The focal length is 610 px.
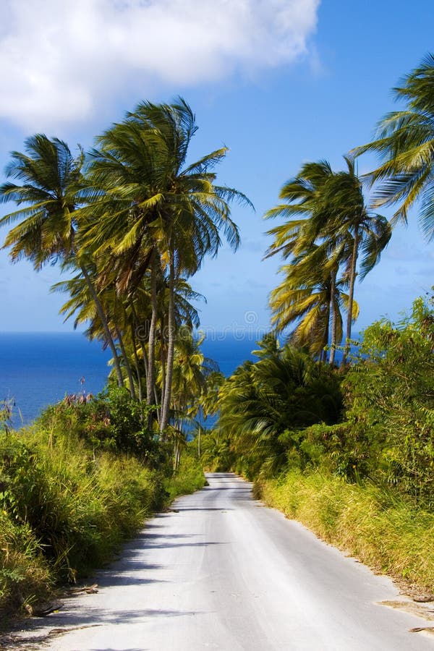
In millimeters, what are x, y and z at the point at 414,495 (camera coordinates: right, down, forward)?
(3069, 2632, 9438)

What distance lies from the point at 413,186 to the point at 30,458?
37.0 feet

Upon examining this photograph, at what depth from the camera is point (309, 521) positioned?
519 inches

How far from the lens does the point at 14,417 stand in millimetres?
8758

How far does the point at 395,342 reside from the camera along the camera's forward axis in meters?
9.19

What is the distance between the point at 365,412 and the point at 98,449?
293 inches

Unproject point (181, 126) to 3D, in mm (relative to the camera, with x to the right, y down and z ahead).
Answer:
(-1327, -7359, 22547)

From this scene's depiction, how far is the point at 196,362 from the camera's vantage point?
44.6 metres

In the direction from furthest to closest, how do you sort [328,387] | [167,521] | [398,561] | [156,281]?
[156,281]
[328,387]
[167,521]
[398,561]

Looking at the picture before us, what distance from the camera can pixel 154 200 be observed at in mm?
20734

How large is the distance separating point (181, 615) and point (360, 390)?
5230 mm

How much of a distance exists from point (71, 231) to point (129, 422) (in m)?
9.40

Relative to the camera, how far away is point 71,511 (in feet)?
25.6

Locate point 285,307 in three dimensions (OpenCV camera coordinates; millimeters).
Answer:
(3332, -899, 29656)

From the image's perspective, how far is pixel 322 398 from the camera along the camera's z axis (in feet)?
70.4

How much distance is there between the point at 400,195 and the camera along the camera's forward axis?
15094 millimetres

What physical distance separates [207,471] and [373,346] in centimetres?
6103

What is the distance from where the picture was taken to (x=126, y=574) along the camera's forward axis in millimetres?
8008

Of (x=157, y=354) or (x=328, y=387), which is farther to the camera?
(x=157, y=354)

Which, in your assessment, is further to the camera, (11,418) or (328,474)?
(328,474)

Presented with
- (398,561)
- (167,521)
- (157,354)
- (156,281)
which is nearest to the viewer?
(398,561)

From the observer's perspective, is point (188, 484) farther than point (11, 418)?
Yes

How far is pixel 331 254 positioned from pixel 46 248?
37.4 feet
